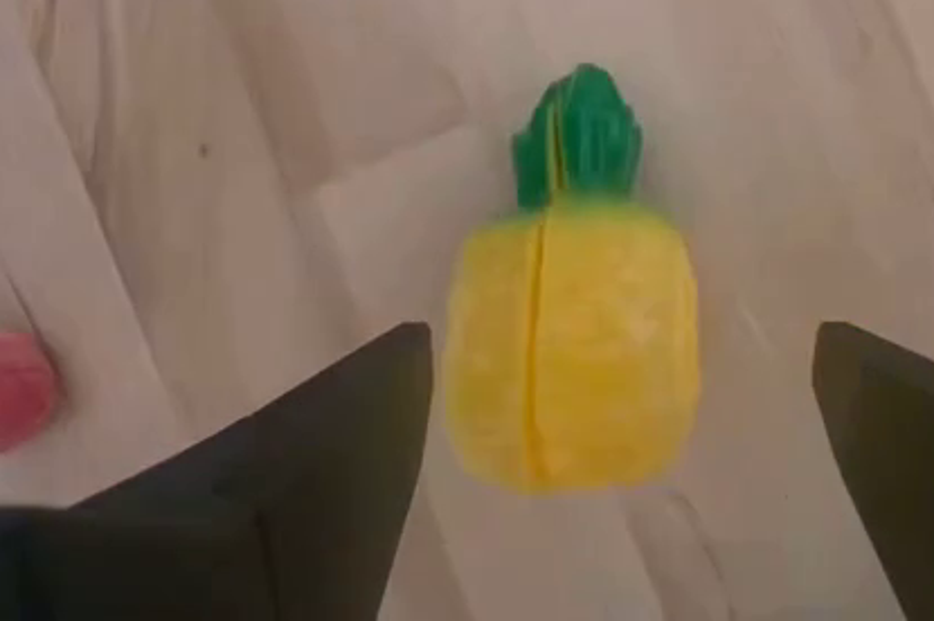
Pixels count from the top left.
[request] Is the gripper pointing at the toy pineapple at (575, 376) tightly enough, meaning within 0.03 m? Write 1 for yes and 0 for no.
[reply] 1
